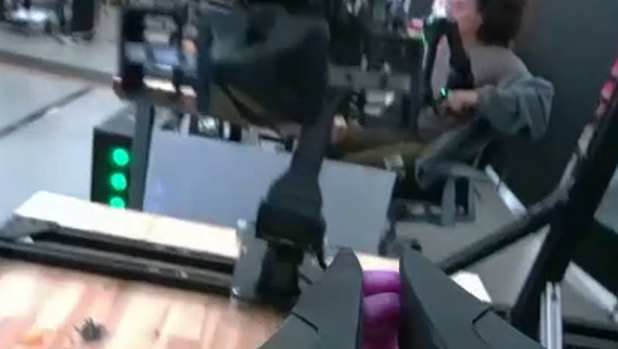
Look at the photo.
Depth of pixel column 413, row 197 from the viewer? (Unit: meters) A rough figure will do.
1.99
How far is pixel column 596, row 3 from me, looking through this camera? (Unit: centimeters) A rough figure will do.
319
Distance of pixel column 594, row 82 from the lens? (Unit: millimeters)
3042
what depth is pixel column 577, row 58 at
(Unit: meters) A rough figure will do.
3.25
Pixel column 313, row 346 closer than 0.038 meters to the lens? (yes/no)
no
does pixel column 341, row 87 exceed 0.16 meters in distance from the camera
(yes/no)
yes
